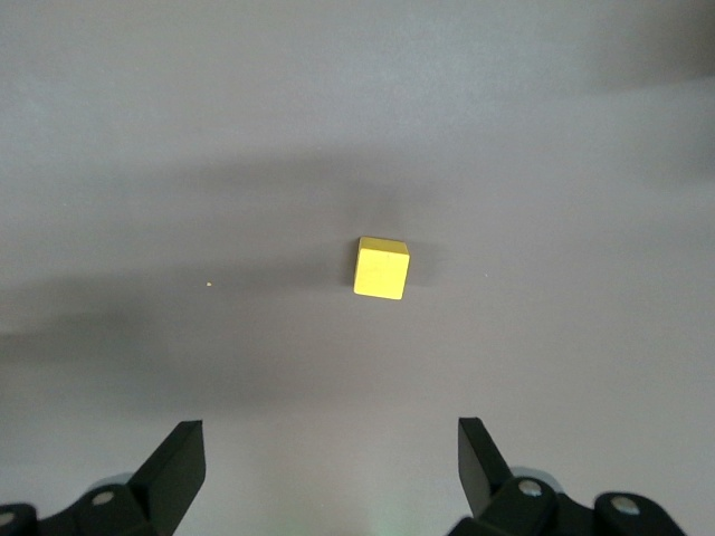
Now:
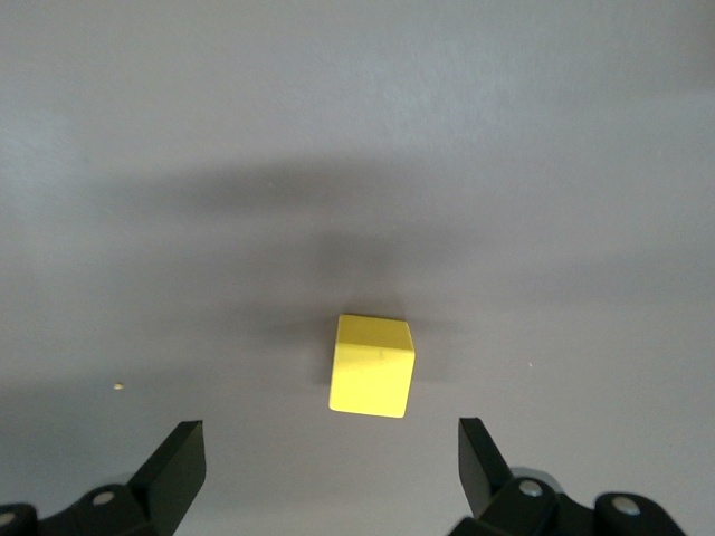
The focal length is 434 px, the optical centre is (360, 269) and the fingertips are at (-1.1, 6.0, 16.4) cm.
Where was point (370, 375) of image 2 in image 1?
[381, 269]
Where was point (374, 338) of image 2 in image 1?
[383, 247]
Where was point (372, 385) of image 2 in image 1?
[381, 276]
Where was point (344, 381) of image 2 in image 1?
[364, 274]
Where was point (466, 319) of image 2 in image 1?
[448, 242]
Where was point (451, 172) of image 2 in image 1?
[437, 144]
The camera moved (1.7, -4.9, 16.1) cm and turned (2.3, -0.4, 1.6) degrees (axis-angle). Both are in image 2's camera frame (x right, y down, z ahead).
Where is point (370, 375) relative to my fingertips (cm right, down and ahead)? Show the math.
Match in image 1: (381, 269)
Lens distortion: small
Without the rotation = (381, 269) rotated by (-2.3, 0.4, -1.6) degrees = (384, 286)
Disparity in y = 286 - 375 = -89 px
Pixels from centre = 286 - 269 = 17 px
Depth = (focal length × move down - pixels from centre × move ahead) / disparity = (434 × (-4.9) - 17 × 16.1) / (-89) = (-2126.6 - 273.7) / (-89) = -2400.3 / (-89) = 27.0 cm
Right of the camera = (x - centre x) × depth / focal length = (370 - 360) × 27.0 / 434 = 0.6 cm
Down from the camera = (y - centre y) × depth / focal length = (375 - 269) × 27.0 / 434 = 6.6 cm
From the fingertips = (right, down, depth) - fingertips = (0.6, 6.6, 27.0) - (-1.1, 6.0, 16.4) = (1.7, 0.6, 10.6) cm
Would closing now pinch that exact spot? no
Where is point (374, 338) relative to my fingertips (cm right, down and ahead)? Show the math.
Match in image 1: (383, 247)
Lens distortion: small
Without the rotation = (383, 247) rotated by (-2.3, 0.4, -1.6) degrees = (386, 264)
Disparity in y = 264 - 338 = -74 px
Pixels from centre = 264 - 269 = -5 px
Depth = (focal length × move down - pixels from centre × move ahead) / disparity = (434 × (-4.9) - (-5) × 16.1) / (-74) = (-2126.6 - (-80.5)) / (-74) = -2046.1 / (-74) = 27.6 cm
Right of the camera = (x - centre x) × depth / focal length = (374 - 360) × 27.6 / 434 = 0.9 cm
Down from the camera = (y - centre y) × depth / focal length = (338 - 269) × 27.6 / 434 = 4.4 cm
From the fingertips = (right, down, depth) - fingertips = (0.9, 4.4, 27.6) - (-1.1, 6.0, 16.4) = (2.0, -1.6, 11.2) cm
Would closing now pinch that exact spot? no
